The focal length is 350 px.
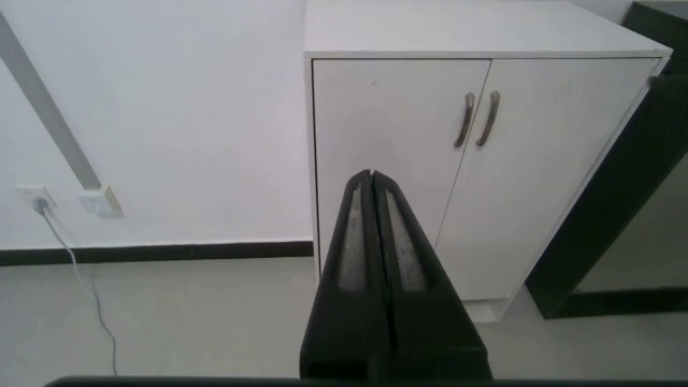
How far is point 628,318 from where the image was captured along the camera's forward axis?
111.9 cm

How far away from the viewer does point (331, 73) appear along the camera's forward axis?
47.9 cm

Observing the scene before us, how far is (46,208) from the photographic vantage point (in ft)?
3.317

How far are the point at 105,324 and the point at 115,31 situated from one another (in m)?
0.824

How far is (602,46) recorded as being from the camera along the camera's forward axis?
511 millimetres

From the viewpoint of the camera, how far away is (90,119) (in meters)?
0.828

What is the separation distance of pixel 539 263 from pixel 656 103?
1.798 feet

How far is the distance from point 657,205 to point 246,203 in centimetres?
101.0

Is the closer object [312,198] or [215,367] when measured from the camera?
[312,198]

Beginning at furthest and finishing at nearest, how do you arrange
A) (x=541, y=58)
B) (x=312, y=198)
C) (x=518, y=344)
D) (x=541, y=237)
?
1. (x=518, y=344)
2. (x=541, y=237)
3. (x=312, y=198)
4. (x=541, y=58)

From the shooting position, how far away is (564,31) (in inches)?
21.74

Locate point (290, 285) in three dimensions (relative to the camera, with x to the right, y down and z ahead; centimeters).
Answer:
(-17.2, 28.3, 113.8)

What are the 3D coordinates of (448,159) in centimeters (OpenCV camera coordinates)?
(18.3, -6.7, 61.3)

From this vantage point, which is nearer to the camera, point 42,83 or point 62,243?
point 42,83

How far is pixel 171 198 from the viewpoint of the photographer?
1013mm

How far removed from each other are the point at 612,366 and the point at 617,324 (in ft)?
0.497

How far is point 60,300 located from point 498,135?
131.6cm

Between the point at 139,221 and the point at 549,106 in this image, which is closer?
the point at 549,106

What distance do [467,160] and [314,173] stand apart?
0.879ft

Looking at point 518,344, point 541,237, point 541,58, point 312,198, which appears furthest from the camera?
point 518,344

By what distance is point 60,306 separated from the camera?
1.072 m

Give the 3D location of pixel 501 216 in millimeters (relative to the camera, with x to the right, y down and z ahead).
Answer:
(329, 39, 734)

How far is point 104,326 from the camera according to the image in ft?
3.383
